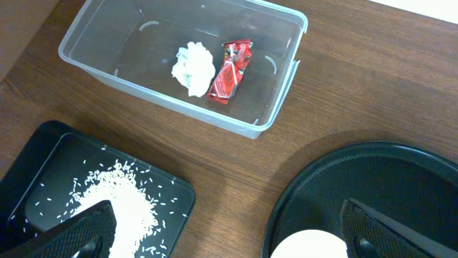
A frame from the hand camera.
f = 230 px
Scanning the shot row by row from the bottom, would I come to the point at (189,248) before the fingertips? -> Yes.
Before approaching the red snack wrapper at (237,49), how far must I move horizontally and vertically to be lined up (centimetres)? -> 1.5 centimeters right, 2.1 centimeters up.
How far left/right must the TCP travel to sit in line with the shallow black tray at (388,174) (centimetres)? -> 24.5 centimeters right.
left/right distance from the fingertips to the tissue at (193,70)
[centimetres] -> 5.7 centimeters left.
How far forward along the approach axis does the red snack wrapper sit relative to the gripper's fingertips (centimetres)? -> 34.5 centimeters.
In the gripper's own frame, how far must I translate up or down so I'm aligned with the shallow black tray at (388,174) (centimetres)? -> 14.5 centimeters down.
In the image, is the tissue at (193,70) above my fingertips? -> Yes.
